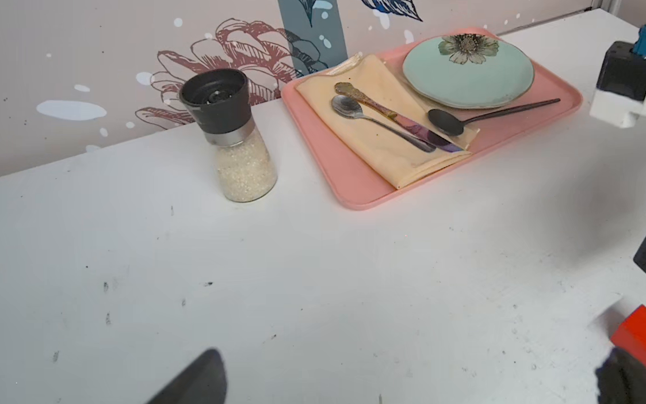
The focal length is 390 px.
Seen from the camera, the spot at column 364, row 265 lies at a depth of 15 inches.
The z-distance from the camera to the spot at column 451, row 293 is 14 inches.
As the crow flies, the spot at column 164, row 148 to the spot at column 364, row 265 is 13 inches.
The spot at column 53, row 115 has a depth from the camera of 22 inches.
